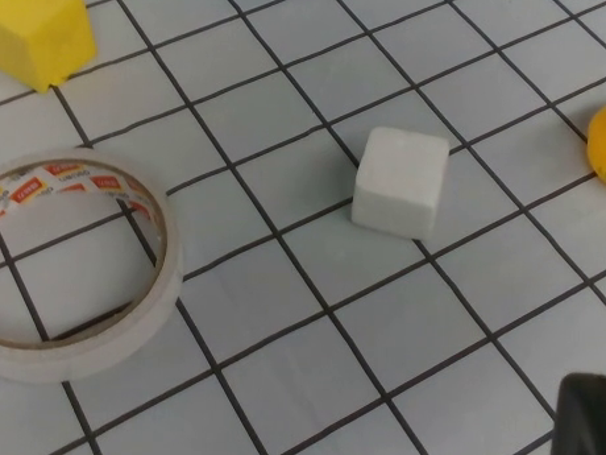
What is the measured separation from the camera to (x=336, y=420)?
0.30 metres

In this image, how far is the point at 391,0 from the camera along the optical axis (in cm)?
43.3

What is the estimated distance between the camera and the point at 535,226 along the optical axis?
34.8 centimetres

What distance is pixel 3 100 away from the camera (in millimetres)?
383

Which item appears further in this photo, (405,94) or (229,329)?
(405,94)

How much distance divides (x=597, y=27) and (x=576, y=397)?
1.191 ft

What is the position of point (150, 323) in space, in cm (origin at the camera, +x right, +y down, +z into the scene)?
(-5.8, 3.7, 30.7)

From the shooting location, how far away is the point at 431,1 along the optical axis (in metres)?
0.43

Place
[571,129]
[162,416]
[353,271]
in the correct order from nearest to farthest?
[162,416]
[353,271]
[571,129]

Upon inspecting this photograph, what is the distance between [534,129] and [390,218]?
0.10m

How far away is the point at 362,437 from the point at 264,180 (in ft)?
0.41

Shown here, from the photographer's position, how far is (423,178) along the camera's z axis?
326 mm

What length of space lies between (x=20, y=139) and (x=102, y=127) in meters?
0.04

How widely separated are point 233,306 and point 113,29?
17.6cm

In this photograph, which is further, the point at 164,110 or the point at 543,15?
the point at 543,15

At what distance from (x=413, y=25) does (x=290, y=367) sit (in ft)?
0.68

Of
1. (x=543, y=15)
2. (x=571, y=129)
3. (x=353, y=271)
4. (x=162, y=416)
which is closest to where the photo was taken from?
(x=162, y=416)

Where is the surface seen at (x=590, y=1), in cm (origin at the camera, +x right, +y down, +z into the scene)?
(15.6, -12.2, 43.6)

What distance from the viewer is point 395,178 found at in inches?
12.82

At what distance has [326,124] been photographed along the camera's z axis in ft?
1.25

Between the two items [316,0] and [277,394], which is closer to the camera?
[277,394]

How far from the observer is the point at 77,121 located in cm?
37.7

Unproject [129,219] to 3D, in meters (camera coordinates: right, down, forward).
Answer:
(-0.074, -0.003, 0.344)
